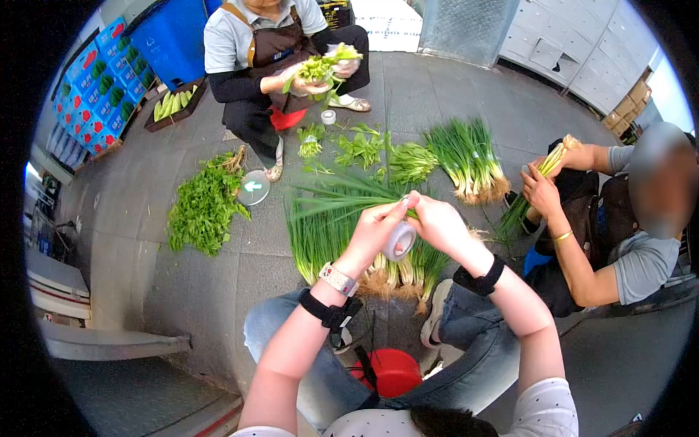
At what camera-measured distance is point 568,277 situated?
1.164ft

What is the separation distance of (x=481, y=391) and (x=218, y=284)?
100.9 centimetres

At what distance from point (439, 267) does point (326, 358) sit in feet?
1.876

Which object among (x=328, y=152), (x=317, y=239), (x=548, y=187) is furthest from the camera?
(x=328, y=152)

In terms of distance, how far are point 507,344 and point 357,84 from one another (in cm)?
119.3

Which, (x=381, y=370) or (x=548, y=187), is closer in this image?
(x=548, y=187)

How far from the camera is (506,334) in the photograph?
1.034 ft

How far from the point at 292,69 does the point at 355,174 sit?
1.773 ft

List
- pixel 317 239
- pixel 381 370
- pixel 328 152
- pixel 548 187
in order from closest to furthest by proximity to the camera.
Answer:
pixel 548 187
pixel 381 370
pixel 317 239
pixel 328 152

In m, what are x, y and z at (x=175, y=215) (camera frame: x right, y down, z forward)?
(-1.038, -0.044, 0.892)

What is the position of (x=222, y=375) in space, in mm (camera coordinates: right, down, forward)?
(-646, 685, 675)

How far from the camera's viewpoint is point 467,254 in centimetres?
30.6

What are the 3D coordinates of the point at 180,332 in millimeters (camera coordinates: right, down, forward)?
(-929, 546, 722)

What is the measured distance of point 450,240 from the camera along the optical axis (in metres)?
0.318

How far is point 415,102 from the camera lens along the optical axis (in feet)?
3.724

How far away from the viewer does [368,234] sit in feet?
1.015

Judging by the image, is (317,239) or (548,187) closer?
(548,187)

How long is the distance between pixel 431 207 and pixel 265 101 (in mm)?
710

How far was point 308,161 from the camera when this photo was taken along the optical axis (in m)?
0.942

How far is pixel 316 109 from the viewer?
109.3 cm

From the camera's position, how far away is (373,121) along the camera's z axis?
1.055 meters

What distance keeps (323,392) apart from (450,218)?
15.30 inches
